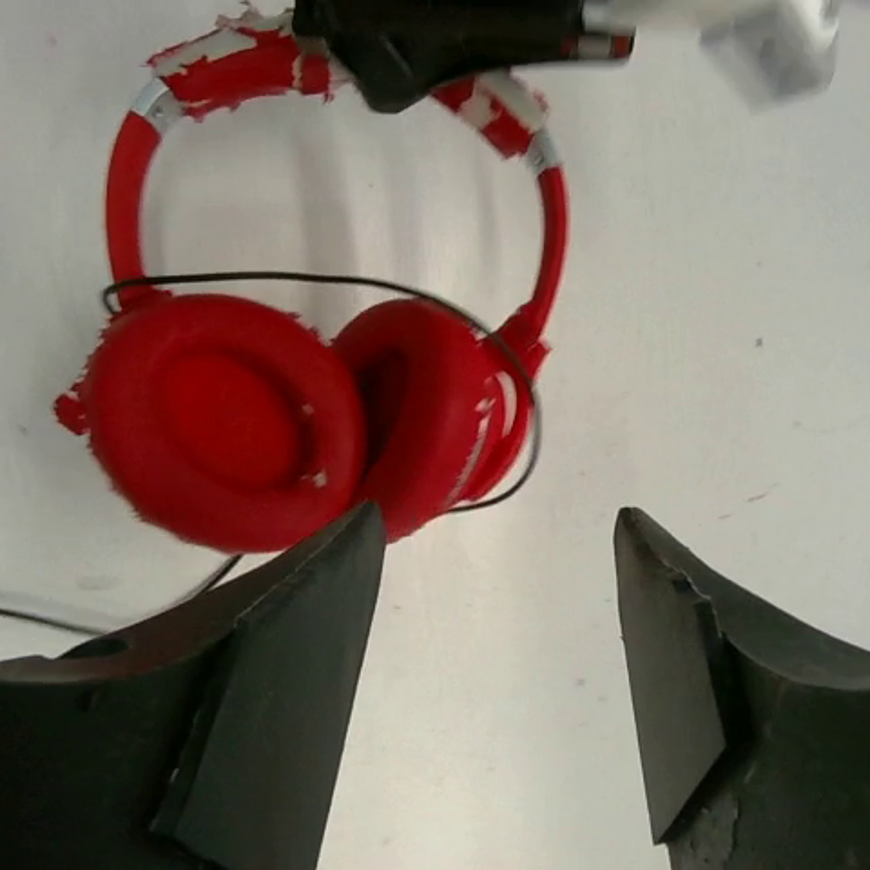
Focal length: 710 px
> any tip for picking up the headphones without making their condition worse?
grip gently, avoid the peeling covering
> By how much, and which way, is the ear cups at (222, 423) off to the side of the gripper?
Left by 0.090 metres.
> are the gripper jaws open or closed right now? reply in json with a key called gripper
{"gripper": "open"}
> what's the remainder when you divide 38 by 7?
the remainder is 3, since 7 times 5 is 35.
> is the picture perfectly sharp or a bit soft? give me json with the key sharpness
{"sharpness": "a bit soft"}
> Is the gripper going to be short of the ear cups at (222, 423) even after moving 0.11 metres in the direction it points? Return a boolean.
False
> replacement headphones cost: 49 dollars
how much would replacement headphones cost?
49 dollars
